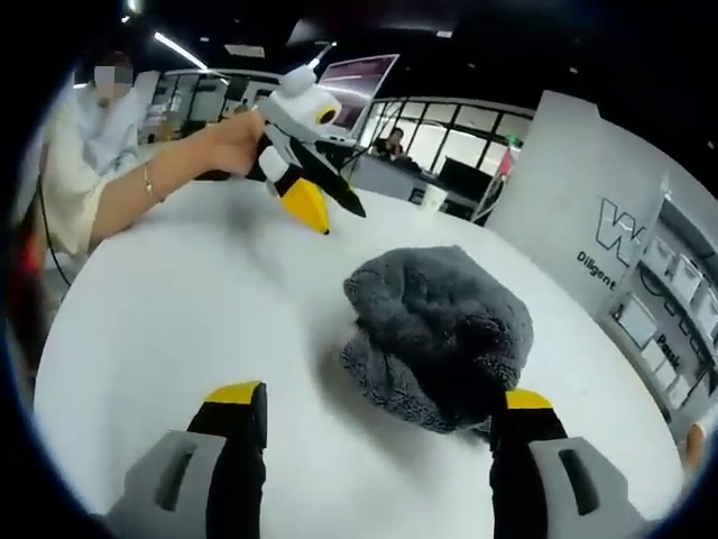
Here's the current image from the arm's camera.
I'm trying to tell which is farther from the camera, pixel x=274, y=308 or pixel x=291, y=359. pixel x=274, y=308
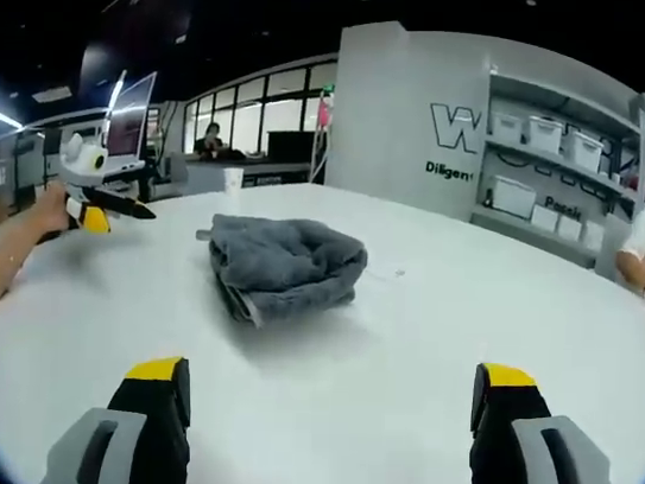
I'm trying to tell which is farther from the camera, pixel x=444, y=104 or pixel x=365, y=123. pixel x=365, y=123
